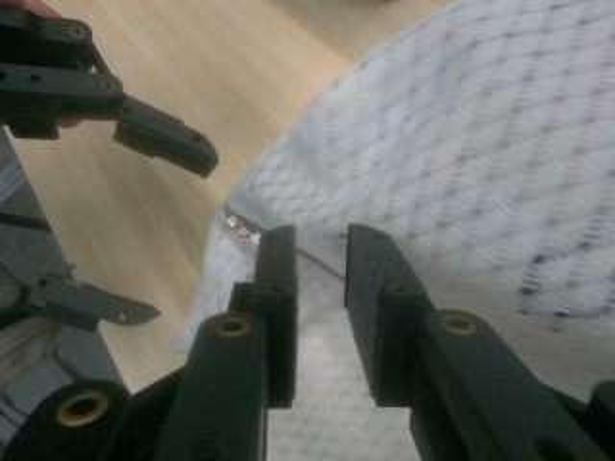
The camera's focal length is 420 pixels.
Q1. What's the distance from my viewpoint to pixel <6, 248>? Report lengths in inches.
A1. Approximately 43.9 in.

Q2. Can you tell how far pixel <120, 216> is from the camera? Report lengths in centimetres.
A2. 22.6 cm or so.

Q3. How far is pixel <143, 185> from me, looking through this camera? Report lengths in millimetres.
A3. About 228 mm.

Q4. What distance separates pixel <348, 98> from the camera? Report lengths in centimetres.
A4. 12.4 cm, roughly.

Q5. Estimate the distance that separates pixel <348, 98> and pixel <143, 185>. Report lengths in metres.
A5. I'd say 0.148 m.

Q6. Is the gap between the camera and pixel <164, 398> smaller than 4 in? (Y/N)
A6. Y.

